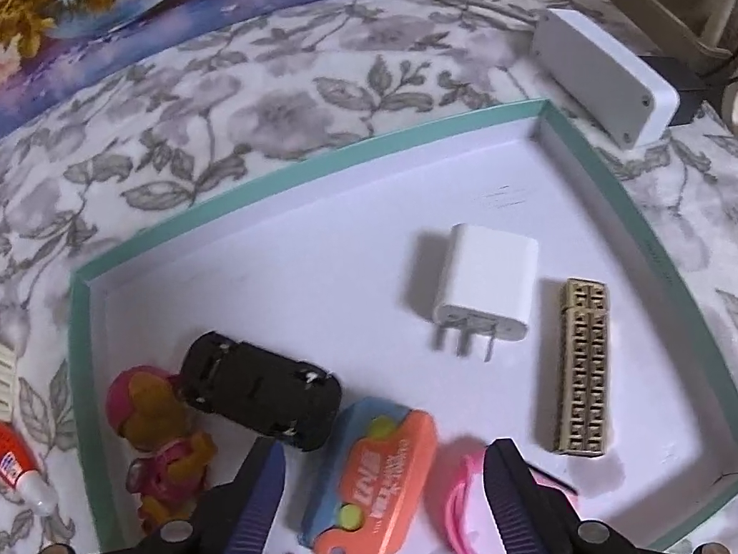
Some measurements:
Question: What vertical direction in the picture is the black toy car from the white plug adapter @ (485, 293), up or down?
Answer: Down

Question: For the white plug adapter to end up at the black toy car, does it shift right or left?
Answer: Left

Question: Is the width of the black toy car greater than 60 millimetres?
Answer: No

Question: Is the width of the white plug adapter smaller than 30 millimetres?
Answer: No

